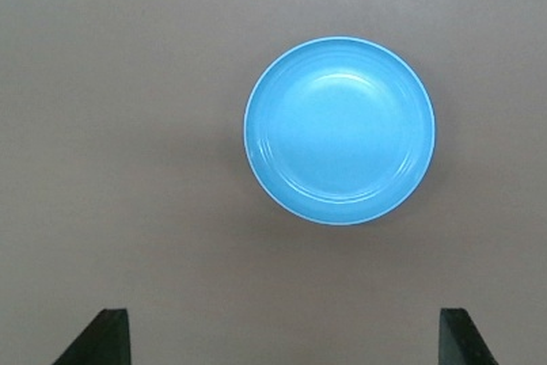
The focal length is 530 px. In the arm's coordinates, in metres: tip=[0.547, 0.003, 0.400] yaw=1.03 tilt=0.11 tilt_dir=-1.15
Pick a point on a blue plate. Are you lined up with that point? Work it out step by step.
Blue plate: pixel (340, 121)
Spot straight below the gripper: (333, 112)
Error right in the image ≈ 0.006 m
Error up in the image ≈ -0.010 m
Image right, in the arm's axes = (cos(yaw), sin(yaw)) = (cos(1.03), sin(1.03)) = (0.515, 0.857)
Image up, in the arm's axes = (-sin(yaw), cos(yaw)) = (-0.857, 0.515)
Move = error right × image right + error up × image up = 0.006 × (0.515, 0.857) + (-0.010) × (-0.857, 0.515) = (0.012, 0.000) m
Target = tip + move = (0.547, 0.003) + (0.012, 0.000) = (0.559, 0.003) m
Distance to move = √(0.012² + 0.000²) = 0.012 m
Lined up (within 0.02 m)? 0.012 < 0.02, so yes
